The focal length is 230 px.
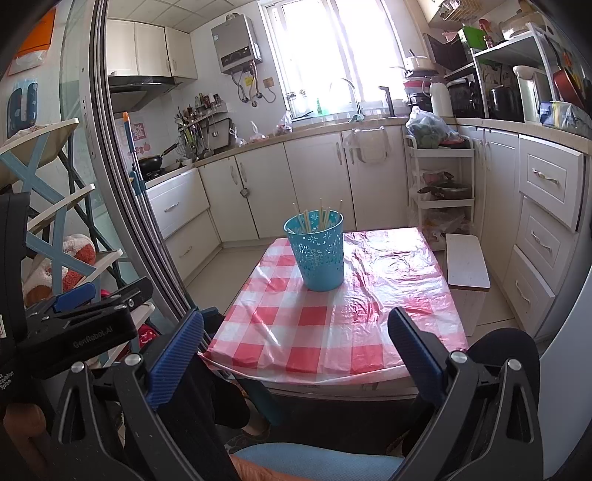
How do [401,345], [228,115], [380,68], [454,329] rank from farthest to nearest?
[228,115] > [380,68] > [454,329] > [401,345]

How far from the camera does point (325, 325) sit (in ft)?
1.412

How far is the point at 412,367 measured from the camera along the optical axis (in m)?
0.083

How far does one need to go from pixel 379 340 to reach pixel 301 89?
6.495 feet

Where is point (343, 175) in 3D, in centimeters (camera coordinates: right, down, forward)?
(29.9, -45.4, 135.1)

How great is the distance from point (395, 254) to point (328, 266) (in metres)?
0.223

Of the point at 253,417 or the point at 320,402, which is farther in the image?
the point at 320,402

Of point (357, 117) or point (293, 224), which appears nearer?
point (293, 224)

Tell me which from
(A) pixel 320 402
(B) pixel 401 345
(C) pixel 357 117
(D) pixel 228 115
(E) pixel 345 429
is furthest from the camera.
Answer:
(D) pixel 228 115

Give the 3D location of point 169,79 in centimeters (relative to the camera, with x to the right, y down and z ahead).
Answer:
(-101.2, -134.2, 122.8)

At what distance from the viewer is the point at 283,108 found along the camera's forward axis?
1673 mm

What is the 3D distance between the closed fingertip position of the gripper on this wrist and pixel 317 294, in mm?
404

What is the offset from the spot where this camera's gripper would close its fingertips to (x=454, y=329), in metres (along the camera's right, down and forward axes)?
(0.284, 0.110, 0.188)

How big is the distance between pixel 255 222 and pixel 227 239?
0.334 metres

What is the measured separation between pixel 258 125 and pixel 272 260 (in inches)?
62.34

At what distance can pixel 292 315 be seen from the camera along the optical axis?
47.8 centimetres

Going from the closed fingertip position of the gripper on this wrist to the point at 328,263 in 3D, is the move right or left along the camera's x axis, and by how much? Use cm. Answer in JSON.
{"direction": "right", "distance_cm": 6.8}

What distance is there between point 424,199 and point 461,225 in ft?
1.047

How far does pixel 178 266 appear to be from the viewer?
1403 millimetres

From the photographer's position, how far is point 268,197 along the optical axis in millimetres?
1561

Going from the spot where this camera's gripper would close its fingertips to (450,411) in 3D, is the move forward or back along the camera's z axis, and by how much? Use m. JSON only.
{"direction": "back", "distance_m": 0.087}

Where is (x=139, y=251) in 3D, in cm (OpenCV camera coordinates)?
(-43.1, 0.9, 51.9)

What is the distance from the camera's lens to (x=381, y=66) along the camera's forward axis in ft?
4.378

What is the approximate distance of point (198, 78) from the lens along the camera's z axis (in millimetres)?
1627

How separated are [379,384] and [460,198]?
1111 millimetres

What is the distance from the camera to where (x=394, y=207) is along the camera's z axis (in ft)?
4.466
